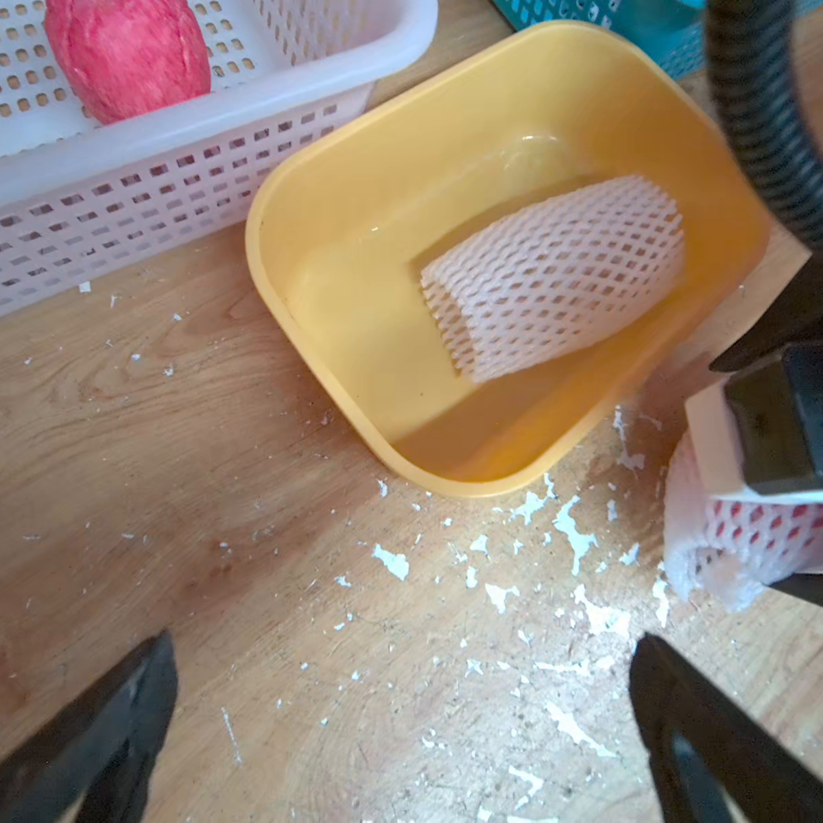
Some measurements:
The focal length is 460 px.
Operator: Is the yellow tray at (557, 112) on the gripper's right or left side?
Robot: That's right.
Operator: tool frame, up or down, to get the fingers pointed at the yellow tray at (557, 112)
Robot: The gripper should go up.
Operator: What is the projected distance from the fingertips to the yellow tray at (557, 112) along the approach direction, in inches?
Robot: Looks like 10.6 in.
